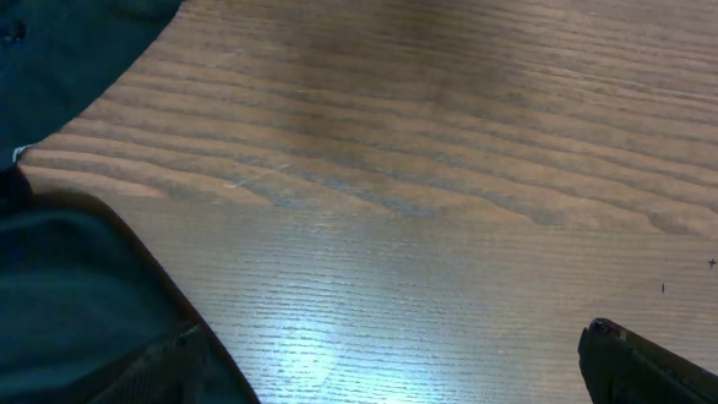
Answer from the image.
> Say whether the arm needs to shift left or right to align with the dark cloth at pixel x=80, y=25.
left
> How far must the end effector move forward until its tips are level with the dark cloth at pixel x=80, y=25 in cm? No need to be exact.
16 cm
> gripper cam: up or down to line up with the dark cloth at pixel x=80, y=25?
up
